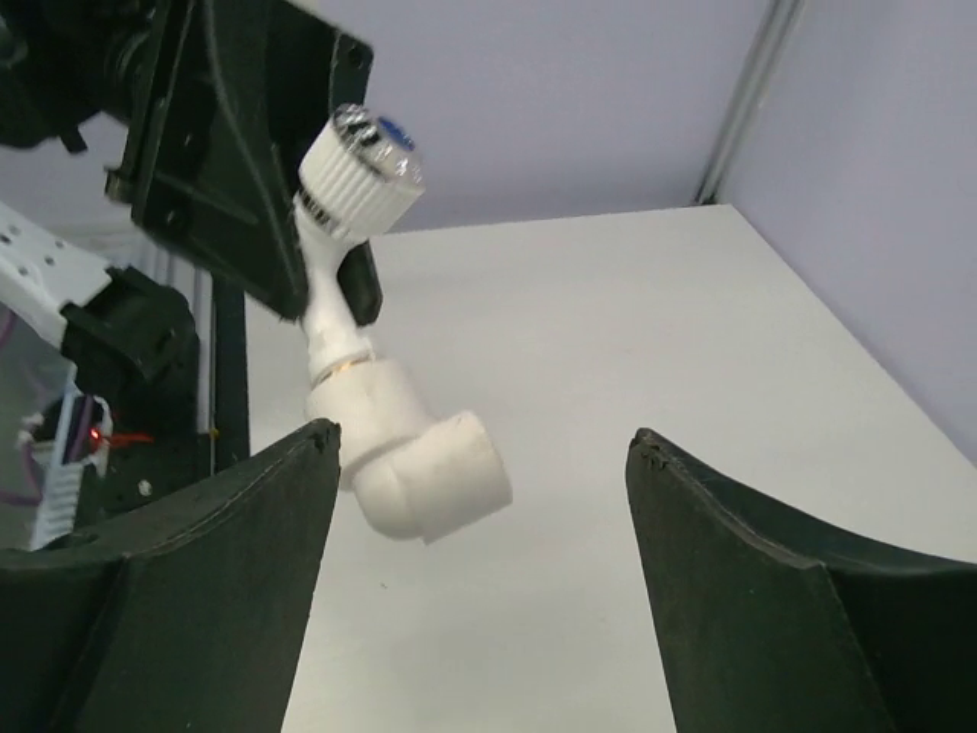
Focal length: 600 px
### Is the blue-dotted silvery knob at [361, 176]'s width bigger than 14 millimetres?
Yes.

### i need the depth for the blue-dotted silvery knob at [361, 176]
7.4 inches from the camera.

